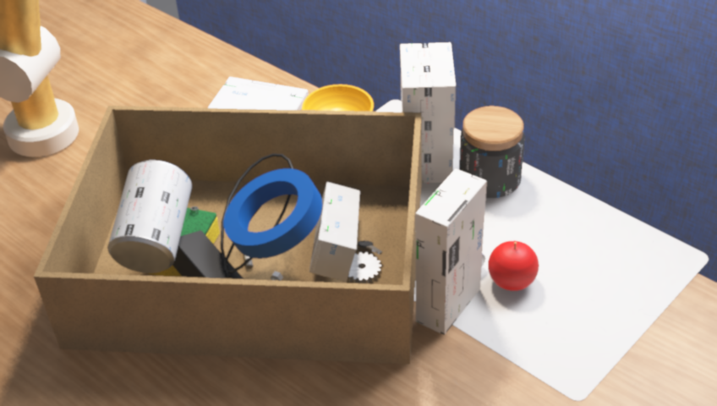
The jar at x=493, y=149 is how far from the camera? The range from the camera to the jar at x=493, y=149 is 1279 mm.
The gear at x=368, y=270 and the point at x=343, y=44: which one is nearer to the camera? In the comparison between the gear at x=368, y=270 and the point at x=343, y=44, the closer to the camera is the gear at x=368, y=270.
Say whether the box at x=336, y=233 is located less than 500 mm from the camera that shot this. Return a boolean. false
Find the depth of the point at x=278, y=228. From the viewpoint of this photo, the point at x=278, y=228 is 1134 mm away.
Range to the can at x=150, y=216? In camera coordinates, the can at x=150, y=216 has a depth of 1128 mm.
the depth at the point at x=247, y=205? The image puts the point at x=247, y=205 at a depth of 1196 mm.
In this picture, how far from the camera is the point at x=87, y=196? The z-distance from the camera to the point at x=87, y=196 is 1233 mm.
